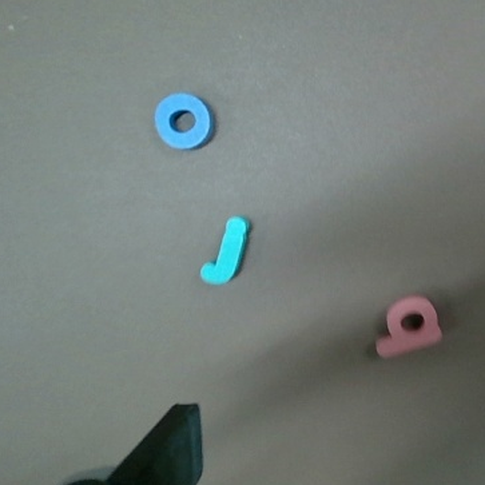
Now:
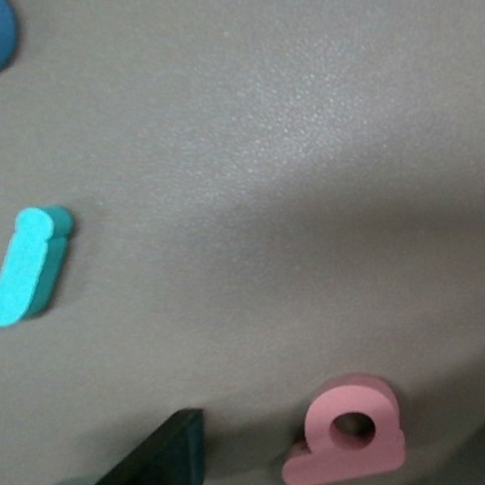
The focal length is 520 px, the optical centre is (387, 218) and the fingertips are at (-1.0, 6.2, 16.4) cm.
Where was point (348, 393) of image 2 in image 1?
[409, 302]
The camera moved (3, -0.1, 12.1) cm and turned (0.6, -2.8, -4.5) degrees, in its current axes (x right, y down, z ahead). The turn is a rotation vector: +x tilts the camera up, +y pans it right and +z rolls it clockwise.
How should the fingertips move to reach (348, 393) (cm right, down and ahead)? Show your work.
Same point in image 1: (409, 302)
Lens distortion: small
With the camera's turn undone = (409, 302) rotated by (-0.6, 2.8, 4.5) degrees = (428, 310)
Disparity in y = 310 - 393 = -83 px
Pixels from centre = 310 - 218 = 92 px
Depth = (focal length · move down - pixels from centre · move ahead) / disparity = (520 · (-0.1) - 92 · 12.1) / (-83) = (-52 - 1113.2) / (-83) = -1165.2 / (-83) = 14.0 cm
Right of the camera = (x - centre x) · depth / focal length = (348 - 387) · 14.0 / 520 = -1.1 cm
Down from the camera = (y - centre y) · depth / focal length = (393 - 218) · 14.0 / 520 = 4.7 cm
From the fingertips = (right, down, depth) - fingertips = (-1.1, 4.7, 14.0) - (-1.0, 6.2, 16.4) = (-0.1, -1.5, -2.4) cm
Is that point where the fingertips would close? maybe
